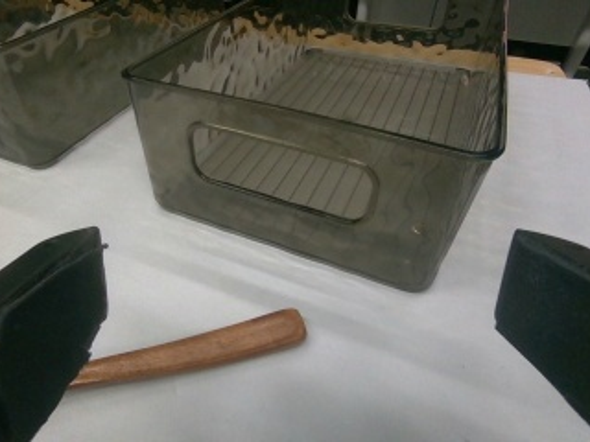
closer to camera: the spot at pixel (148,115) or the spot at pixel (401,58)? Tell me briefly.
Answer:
The spot at pixel (148,115), it seems.
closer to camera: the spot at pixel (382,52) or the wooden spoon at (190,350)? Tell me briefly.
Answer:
The wooden spoon at (190,350), it seems.
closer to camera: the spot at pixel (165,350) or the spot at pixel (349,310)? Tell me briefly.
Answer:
The spot at pixel (165,350), it seems.
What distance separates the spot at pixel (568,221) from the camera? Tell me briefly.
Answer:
0.228 m from the camera.
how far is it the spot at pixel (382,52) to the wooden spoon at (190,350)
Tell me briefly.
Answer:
0.328 m
